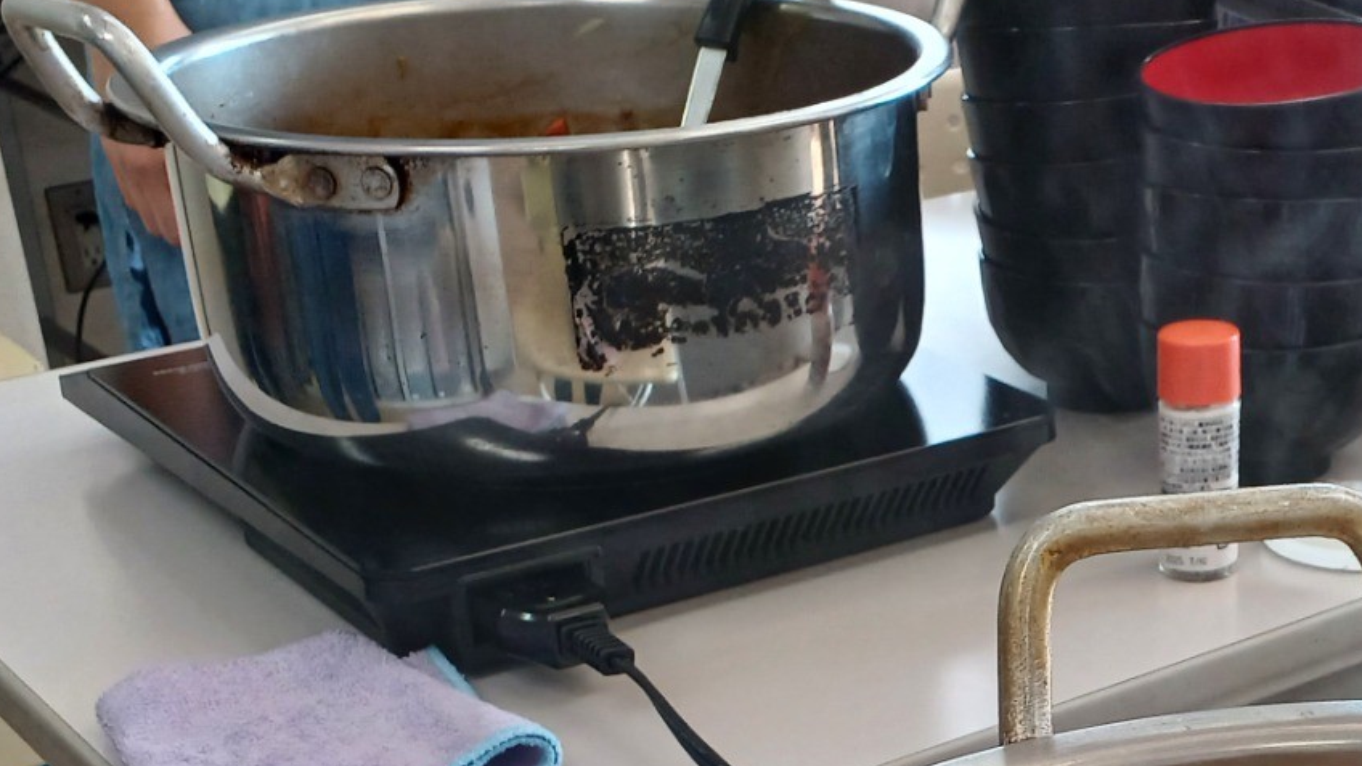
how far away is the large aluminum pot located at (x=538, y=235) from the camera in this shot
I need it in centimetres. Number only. 98.6
